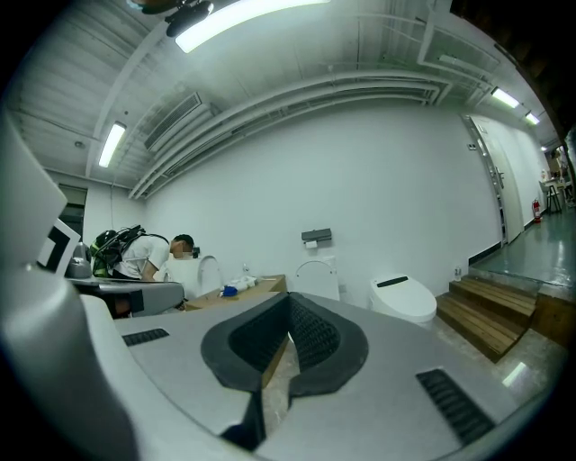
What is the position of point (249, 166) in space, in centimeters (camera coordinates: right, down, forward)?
(-51.1, -78.7, 165.6)

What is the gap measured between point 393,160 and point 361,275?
50.87 inches

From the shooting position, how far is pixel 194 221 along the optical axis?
1897 mm

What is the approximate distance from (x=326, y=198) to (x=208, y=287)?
1.67 meters

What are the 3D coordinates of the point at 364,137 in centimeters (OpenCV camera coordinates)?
(87.2, -102.6, 128.5)

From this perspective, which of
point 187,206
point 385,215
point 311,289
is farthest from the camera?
point 187,206

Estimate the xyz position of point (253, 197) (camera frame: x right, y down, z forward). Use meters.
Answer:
(-0.434, -0.352, 1.612)

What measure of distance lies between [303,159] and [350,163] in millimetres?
521

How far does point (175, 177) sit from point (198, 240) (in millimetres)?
1497

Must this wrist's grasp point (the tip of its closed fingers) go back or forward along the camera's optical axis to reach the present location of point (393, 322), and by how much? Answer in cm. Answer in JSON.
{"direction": "back", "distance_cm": 5.2}

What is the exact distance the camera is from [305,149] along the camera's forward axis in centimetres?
146.6

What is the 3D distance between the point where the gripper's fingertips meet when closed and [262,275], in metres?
1.55

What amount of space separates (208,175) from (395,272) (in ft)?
9.04

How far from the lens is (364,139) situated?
1.29 metres

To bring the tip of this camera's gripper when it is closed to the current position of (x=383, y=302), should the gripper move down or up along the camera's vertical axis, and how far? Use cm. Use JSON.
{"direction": "down", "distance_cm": 48.3}

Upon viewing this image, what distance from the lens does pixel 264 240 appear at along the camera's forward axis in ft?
5.07

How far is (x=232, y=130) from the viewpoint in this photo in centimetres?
164.5

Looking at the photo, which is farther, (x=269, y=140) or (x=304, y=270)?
(x=269, y=140)

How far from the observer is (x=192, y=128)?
137.7 cm

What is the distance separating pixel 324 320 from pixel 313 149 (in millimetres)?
1690

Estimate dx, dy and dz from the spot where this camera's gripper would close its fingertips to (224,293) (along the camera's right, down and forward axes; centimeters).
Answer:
(-53.6, 50.9, 91.6)

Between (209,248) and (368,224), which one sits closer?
(368,224)

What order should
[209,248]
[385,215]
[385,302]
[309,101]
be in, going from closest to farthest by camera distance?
[385,302]
[385,215]
[309,101]
[209,248]

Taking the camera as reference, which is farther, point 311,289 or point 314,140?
point 314,140

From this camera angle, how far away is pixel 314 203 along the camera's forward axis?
1410 mm

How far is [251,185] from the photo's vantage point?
1630 millimetres

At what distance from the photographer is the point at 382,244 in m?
1.20
